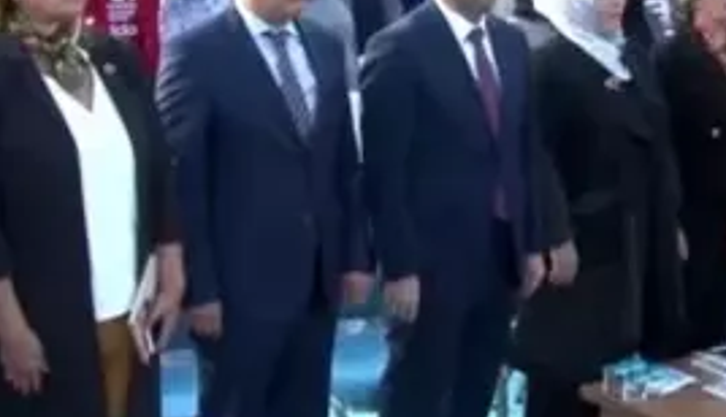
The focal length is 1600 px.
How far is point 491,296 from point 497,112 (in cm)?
50

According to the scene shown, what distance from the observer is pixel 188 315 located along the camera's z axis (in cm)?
365

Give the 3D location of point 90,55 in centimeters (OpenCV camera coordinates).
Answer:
(-56, -32, 334)

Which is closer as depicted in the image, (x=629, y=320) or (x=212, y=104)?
(x=212, y=104)

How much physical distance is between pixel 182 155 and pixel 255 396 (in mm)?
595

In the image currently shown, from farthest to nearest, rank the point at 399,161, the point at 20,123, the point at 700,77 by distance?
1. the point at 700,77
2. the point at 399,161
3. the point at 20,123

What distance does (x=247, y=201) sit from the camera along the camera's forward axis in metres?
3.63

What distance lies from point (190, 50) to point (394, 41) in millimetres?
577

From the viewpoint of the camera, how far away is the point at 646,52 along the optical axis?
449cm

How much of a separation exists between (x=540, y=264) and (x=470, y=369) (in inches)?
15.1

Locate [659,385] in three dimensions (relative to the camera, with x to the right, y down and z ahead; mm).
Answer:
(821, 492, 4406)

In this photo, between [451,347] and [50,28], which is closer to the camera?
[50,28]

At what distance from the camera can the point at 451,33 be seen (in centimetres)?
399

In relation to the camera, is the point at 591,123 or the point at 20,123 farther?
the point at 591,123

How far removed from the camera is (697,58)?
4.71 m

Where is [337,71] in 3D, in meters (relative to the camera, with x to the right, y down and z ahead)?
(-0.06, -0.32, 3.77)

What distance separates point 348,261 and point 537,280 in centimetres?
62

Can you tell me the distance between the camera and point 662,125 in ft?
14.5

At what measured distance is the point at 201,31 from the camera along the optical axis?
3.60 meters

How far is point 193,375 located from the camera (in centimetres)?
434

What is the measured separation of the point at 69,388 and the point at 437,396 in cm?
120

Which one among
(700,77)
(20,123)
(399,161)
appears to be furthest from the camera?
(700,77)

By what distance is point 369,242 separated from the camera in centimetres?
402
